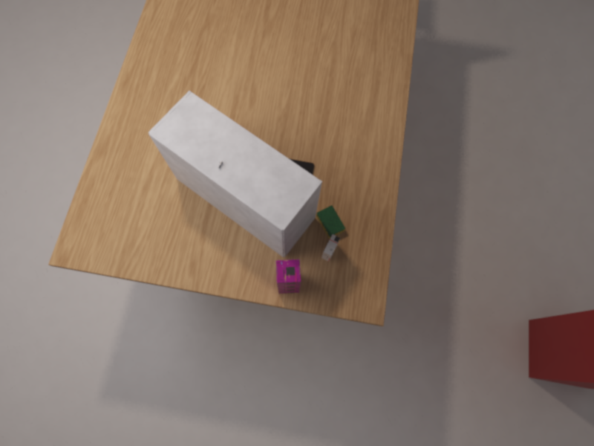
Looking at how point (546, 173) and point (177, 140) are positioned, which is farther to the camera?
point (546, 173)

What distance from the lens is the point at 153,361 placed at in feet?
6.880

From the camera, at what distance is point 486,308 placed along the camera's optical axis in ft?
7.257

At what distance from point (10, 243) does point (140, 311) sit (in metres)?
0.837

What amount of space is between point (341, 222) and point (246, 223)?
1.101ft

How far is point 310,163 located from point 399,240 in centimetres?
98.7

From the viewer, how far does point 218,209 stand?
1.492 metres

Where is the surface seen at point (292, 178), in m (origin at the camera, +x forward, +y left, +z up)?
(1.186, 0.012, 0.129)

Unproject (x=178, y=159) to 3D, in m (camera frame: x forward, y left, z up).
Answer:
(1.241, 0.355, 0.190)

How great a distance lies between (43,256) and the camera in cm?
225.2

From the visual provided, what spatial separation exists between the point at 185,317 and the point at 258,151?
1.277m

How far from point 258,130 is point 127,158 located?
50.0cm

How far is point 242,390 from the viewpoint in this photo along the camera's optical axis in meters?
2.063

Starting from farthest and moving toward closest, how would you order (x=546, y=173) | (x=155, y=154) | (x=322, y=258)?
(x=546, y=173)
(x=155, y=154)
(x=322, y=258)

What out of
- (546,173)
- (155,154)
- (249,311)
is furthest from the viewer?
(546,173)

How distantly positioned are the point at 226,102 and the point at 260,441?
5.155 feet

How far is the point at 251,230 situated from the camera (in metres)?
1.410

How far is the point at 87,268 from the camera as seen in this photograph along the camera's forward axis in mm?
1418

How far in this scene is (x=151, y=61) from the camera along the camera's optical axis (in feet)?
5.526

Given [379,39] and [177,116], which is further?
[379,39]

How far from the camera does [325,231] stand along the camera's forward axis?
4.796 ft

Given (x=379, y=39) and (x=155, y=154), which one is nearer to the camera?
(x=155, y=154)

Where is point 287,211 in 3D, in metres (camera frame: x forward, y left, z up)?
(1.154, 0.026, 0.032)
